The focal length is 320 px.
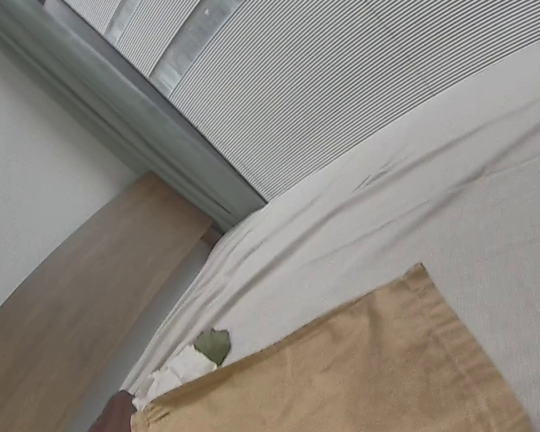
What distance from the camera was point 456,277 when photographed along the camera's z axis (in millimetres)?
263

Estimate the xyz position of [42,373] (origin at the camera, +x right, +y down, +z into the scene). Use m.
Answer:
(-0.729, 0.426, 0.805)

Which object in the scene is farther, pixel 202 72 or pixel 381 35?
pixel 202 72

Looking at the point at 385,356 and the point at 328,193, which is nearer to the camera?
the point at 385,356

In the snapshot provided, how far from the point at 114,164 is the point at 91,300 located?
28.13 inches

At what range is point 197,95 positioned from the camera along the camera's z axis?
1380 mm

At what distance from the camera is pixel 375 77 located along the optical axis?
1.081 metres

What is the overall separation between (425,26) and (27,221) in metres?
1.523

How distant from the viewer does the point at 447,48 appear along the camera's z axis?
93.8cm

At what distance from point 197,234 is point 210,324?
2.690 ft

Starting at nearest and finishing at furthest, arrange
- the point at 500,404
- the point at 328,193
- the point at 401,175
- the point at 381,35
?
the point at 500,404, the point at 401,175, the point at 328,193, the point at 381,35

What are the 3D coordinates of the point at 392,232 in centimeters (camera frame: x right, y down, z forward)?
(16.5, 1.8, 41.9)

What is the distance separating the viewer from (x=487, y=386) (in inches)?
5.99

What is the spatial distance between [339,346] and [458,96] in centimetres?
72.1

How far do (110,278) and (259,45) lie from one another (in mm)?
997

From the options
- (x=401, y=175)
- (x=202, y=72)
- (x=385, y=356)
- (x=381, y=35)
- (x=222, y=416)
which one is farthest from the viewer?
(x=202, y=72)

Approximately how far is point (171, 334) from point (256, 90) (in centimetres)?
94.4

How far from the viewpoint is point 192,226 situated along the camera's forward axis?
1469 mm

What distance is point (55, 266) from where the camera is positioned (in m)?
1.025

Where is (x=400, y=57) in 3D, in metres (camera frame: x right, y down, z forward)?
(0.413, -0.554, 1.015)

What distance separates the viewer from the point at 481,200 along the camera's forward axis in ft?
1.074

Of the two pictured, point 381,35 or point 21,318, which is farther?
point 381,35

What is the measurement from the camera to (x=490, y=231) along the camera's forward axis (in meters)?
0.276
